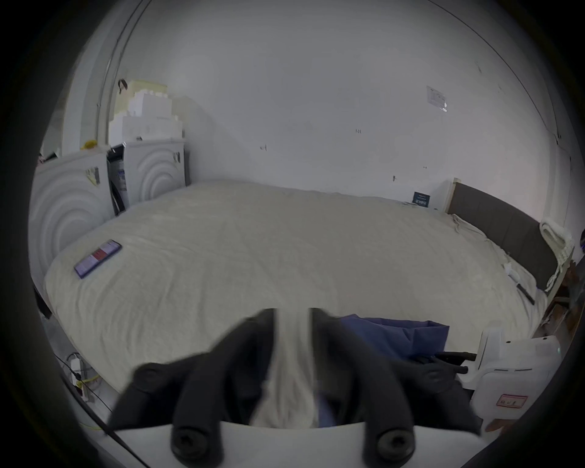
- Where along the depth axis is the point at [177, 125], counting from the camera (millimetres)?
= 913
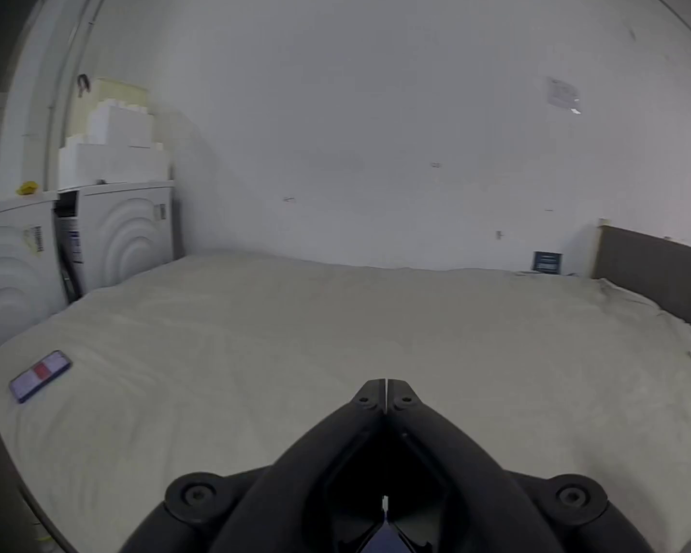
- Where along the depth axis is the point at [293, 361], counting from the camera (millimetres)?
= 487
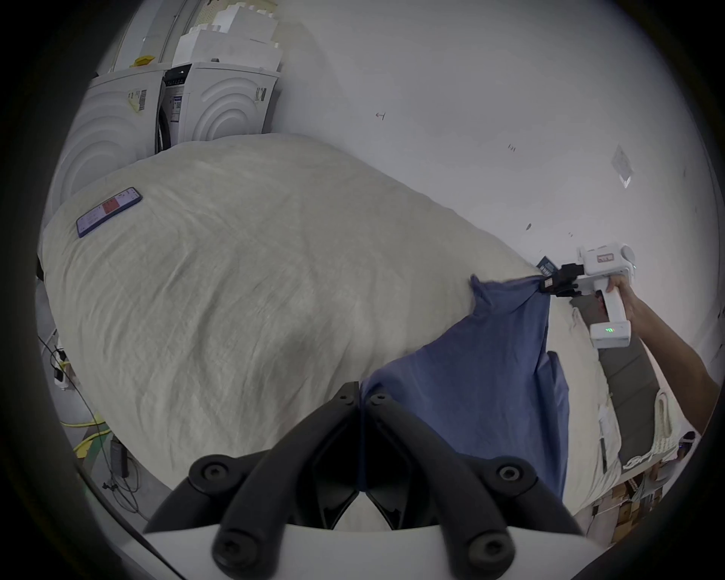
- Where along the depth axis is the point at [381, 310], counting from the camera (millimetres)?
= 311
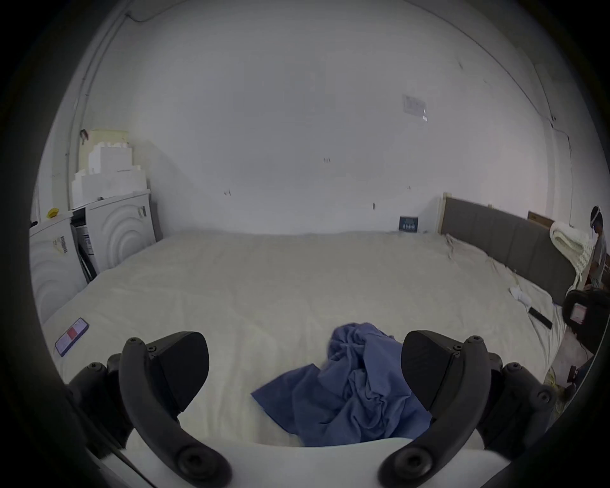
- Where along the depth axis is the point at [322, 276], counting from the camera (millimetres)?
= 618
